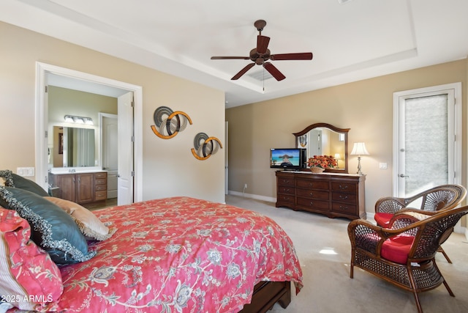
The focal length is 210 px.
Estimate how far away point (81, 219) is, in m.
1.259
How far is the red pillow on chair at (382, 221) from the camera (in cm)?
269.7
